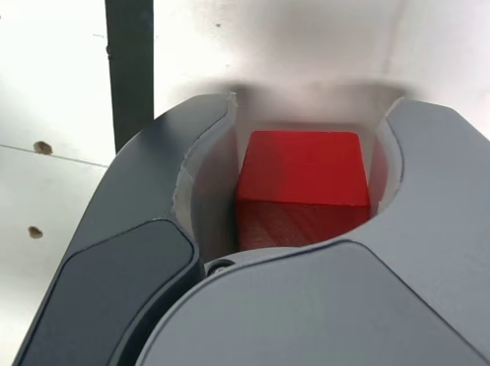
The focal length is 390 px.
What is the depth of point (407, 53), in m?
0.144
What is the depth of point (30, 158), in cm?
20.1
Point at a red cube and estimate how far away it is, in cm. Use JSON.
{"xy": [301, 196], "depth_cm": 11.7}
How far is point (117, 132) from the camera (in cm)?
18.3
